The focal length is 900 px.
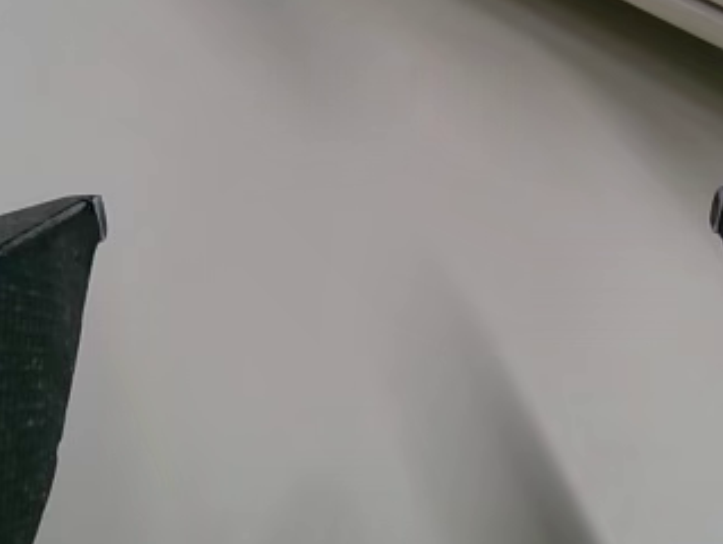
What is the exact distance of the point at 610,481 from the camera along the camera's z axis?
13.5 centimetres

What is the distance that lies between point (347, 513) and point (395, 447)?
13mm

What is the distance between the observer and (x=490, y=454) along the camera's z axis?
13.9cm

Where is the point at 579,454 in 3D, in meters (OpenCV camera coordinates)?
(0.033, 0.027, 0.139)

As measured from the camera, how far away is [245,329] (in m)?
0.16

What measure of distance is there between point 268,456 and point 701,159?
0.13 m

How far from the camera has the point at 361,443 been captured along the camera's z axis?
0.14 m

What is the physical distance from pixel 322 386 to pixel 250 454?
0.02 metres

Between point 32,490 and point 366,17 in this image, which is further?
point 366,17

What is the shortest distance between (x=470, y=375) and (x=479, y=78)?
3.99 inches

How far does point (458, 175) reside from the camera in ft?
0.64

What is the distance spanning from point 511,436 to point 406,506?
0.068 ft

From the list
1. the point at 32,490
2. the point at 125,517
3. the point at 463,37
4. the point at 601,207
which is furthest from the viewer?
the point at 463,37

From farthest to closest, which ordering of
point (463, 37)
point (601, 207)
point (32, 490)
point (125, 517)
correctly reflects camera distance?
point (463, 37) > point (601, 207) > point (125, 517) > point (32, 490)

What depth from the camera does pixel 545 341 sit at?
15.6cm

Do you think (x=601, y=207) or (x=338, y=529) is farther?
(x=601, y=207)

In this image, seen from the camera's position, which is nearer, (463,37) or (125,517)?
(125,517)

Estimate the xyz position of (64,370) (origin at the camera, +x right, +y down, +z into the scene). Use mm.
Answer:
(-30, 10, 92)

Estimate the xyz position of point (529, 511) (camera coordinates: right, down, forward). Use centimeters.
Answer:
(2.4, 3.4, 13.1)

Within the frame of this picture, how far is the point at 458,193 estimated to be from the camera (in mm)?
189

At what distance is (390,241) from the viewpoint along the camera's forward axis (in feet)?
0.57

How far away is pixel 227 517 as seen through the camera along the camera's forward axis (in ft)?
0.42

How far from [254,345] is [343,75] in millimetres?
94
